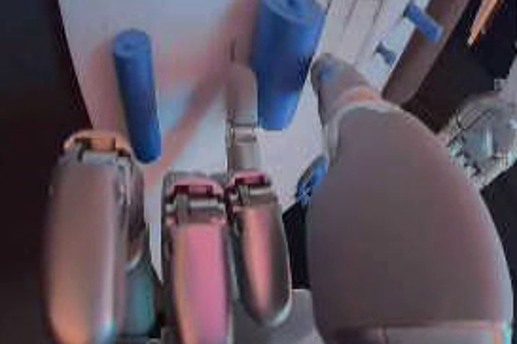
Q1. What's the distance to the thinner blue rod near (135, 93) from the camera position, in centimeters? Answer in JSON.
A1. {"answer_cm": 8.5}

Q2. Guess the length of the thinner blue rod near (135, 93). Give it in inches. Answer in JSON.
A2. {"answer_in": 1.9}

